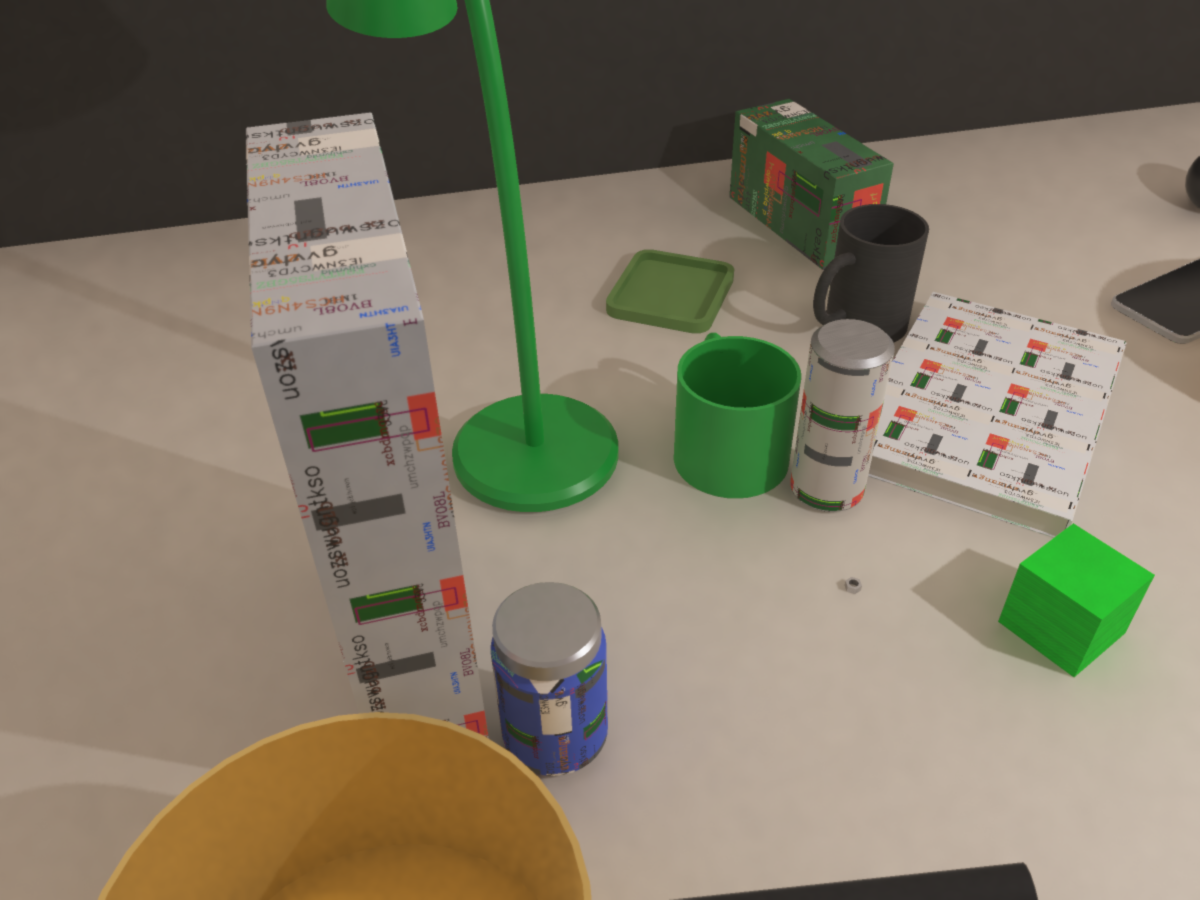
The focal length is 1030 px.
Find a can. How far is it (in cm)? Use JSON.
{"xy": [840, 413], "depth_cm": 66.7}
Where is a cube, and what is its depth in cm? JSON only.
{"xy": [1074, 598], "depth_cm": 59.7}
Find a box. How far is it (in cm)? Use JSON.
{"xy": [359, 414], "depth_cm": 39.6}
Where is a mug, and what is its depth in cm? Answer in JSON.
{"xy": [873, 268], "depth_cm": 83.2}
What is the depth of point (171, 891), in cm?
45.5
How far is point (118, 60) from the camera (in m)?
0.944
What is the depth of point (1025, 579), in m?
0.620
